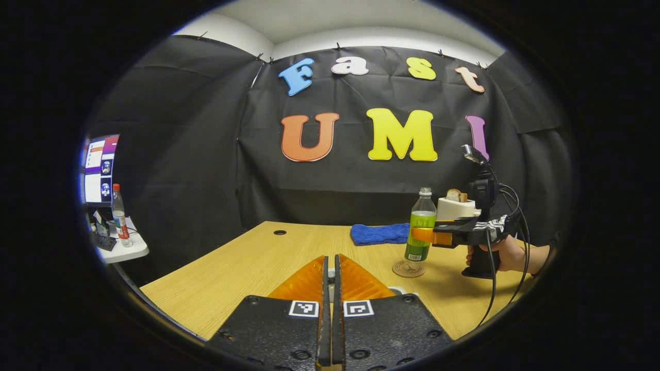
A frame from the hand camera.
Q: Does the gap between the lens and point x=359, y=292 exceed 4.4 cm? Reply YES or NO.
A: YES
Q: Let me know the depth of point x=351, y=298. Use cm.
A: 7.7 cm
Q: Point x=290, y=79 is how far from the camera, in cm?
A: 86.3 cm
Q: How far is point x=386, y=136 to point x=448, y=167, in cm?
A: 35.9 cm
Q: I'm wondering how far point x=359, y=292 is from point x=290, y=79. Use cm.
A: 123.9 cm
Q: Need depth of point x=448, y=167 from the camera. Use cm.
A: 65.5 cm
